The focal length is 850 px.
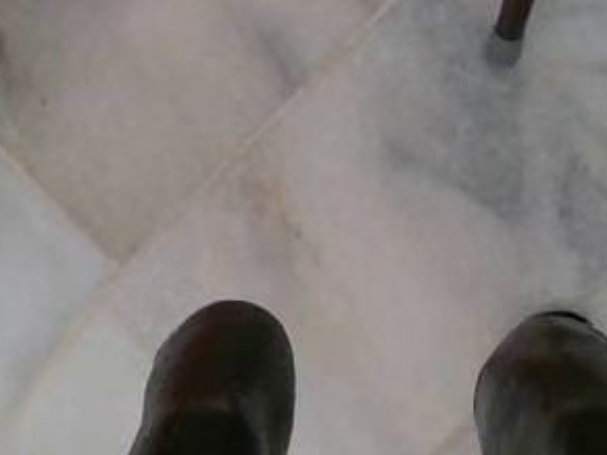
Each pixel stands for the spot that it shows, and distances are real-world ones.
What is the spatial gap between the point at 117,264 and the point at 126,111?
12.2cm

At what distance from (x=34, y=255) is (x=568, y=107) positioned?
0.432 m

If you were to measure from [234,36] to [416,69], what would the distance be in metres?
0.145

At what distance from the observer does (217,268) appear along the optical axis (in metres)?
0.660

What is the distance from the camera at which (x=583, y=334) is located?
0.303 ft

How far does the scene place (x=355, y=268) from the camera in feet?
2.106

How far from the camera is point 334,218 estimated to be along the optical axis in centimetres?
65.0

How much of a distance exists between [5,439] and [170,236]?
21.3cm

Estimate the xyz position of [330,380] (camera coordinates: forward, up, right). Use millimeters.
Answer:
(633, -118, 21)

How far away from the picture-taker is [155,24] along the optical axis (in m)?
0.695

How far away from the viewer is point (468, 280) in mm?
627

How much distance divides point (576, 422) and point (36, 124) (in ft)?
2.232

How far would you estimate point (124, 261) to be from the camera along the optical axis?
0.674 meters

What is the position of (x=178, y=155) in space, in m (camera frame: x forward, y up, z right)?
(0.678, 0.055, -0.098)

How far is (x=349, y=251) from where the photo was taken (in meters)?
0.645

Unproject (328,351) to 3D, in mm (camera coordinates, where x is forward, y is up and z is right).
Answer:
(636, -96, 20)

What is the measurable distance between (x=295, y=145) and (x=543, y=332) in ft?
1.887

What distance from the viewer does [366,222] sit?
646mm
